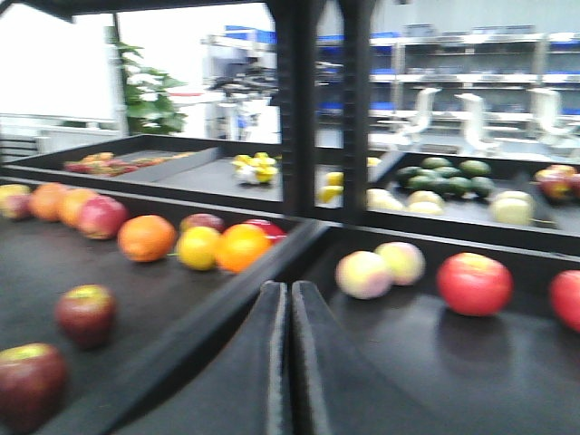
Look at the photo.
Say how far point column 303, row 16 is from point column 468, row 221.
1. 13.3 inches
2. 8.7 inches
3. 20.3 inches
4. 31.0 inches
3

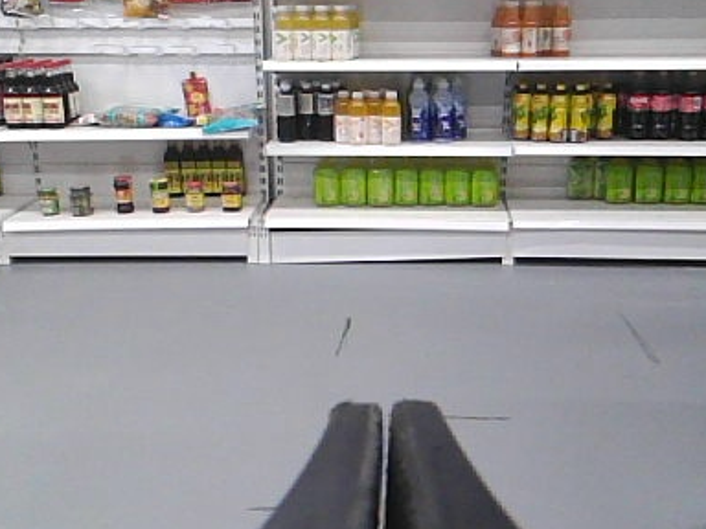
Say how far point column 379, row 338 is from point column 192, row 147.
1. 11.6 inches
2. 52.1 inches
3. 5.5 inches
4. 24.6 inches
2

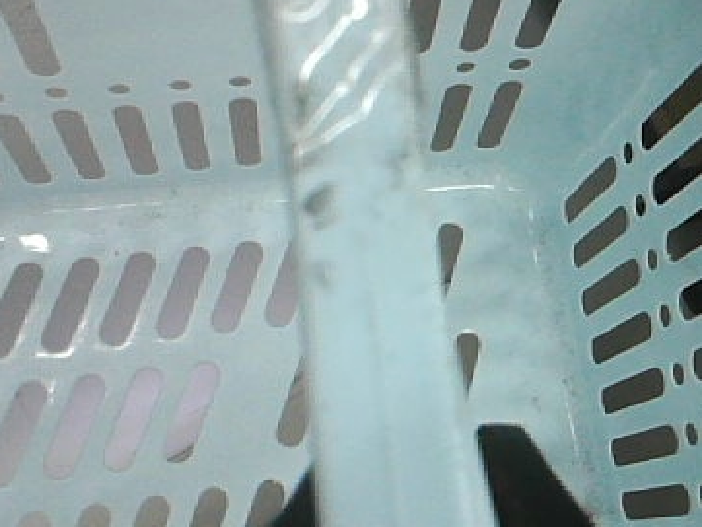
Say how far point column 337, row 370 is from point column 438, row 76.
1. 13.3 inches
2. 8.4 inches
2

